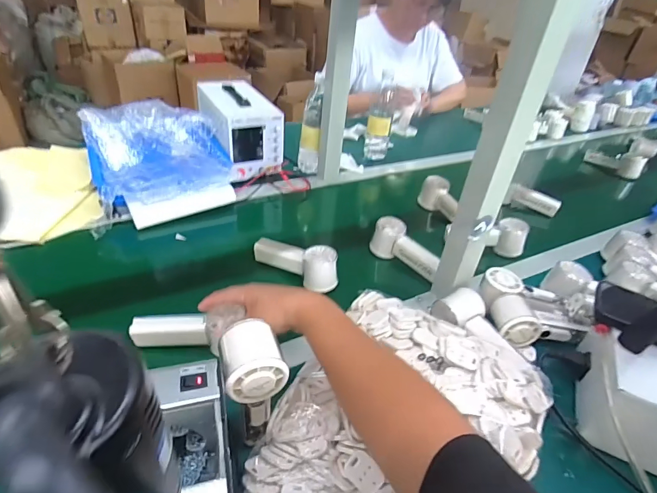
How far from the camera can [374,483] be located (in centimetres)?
39.0

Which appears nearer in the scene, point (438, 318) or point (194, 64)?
point (438, 318)

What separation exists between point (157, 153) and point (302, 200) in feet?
1.139

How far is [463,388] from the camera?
45.3 centimetres

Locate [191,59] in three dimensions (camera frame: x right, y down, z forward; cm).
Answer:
(-81.3, -111.4, 235.6)

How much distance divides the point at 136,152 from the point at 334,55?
1.460ft

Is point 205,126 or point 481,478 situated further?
point 205,126

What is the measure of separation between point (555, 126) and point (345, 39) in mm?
857

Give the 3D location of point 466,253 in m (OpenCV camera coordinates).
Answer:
(0.199, 0.010, 0.571)

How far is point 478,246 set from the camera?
56.7 centimetres

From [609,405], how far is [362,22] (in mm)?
1178

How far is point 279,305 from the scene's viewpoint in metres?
0.449

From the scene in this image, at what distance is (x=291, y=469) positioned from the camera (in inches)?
15.91

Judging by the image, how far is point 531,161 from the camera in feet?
4.449

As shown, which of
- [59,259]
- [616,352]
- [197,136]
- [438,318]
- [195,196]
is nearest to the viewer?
[616,352]

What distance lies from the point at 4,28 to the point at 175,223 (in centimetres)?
217.1

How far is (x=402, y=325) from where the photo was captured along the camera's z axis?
531 mm

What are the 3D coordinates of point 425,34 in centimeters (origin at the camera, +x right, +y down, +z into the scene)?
(31.4, -69.1, 129.1)

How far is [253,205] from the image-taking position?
0.961m

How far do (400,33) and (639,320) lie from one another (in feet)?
3.676

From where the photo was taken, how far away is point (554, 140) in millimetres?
1279

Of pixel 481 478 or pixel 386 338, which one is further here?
pixel 386 338

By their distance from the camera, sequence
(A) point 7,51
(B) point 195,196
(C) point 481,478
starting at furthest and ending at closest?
(A) point 7,51 → (B) point 195,196 → (C) point 481,478
